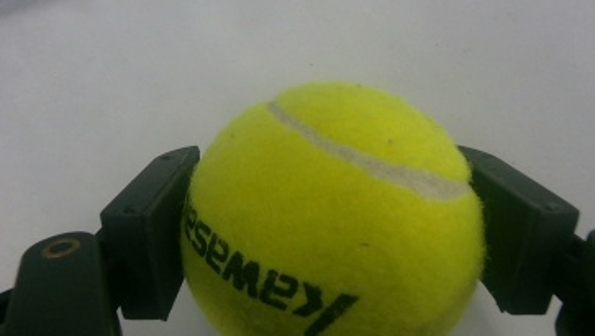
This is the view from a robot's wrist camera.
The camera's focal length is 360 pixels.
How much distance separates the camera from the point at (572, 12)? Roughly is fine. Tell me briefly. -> Somewhere near 0.13 metres.
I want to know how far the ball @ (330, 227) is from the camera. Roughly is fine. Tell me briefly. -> 0.06 metres from the camera.
